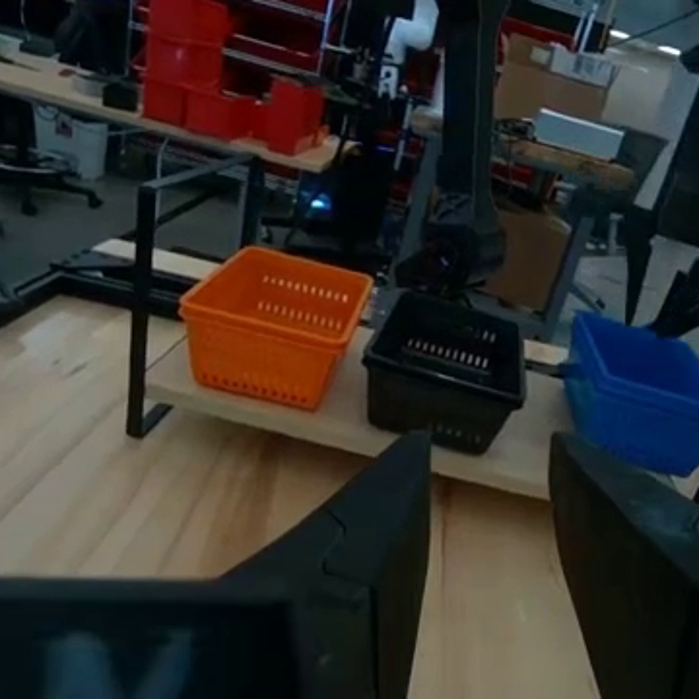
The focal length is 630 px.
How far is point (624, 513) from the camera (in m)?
0.075
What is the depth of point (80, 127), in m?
3.525
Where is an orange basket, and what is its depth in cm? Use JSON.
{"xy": [241, 319], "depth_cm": 40.7}
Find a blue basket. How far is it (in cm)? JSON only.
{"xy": [653, 404], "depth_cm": 45.2}
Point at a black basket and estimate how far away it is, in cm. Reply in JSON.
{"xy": [445, 352], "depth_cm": 56.1}
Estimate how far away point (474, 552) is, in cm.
43.1
